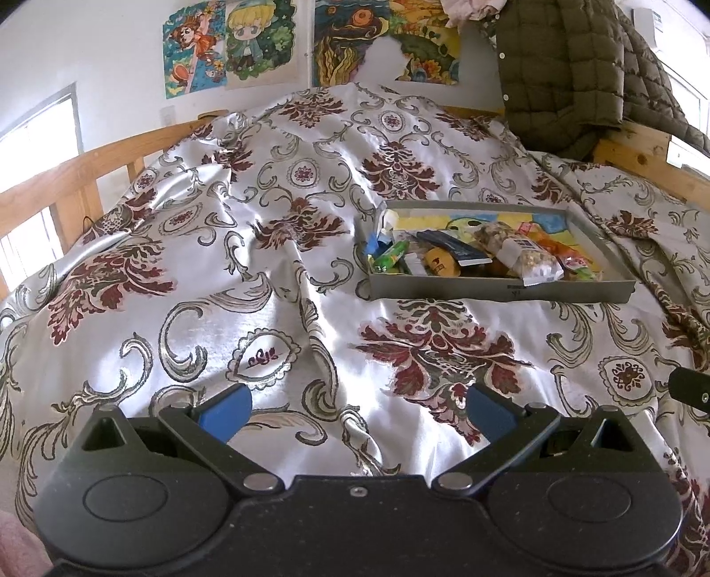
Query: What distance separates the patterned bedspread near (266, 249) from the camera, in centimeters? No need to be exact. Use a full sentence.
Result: Relative to the camera, the patterned bedspread near (266, 249) sits at a depth of 42 cm.
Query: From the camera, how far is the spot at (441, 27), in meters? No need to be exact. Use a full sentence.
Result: The distance from the camera to the spot at (441, 27) is 0.86 m.
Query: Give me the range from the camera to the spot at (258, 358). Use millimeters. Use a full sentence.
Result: The spot at (258, 358) has a depth from the camera of 264 mm.
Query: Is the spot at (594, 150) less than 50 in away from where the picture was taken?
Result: yep
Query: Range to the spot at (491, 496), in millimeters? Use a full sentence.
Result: The spot at (491, 496) appears at a camera distance of 53 mm.
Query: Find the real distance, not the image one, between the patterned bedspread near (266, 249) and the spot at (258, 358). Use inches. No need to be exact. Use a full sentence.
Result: The patterned bedspread near (266, 249) and the spot at (258, 358) sit about 8 in from each other.
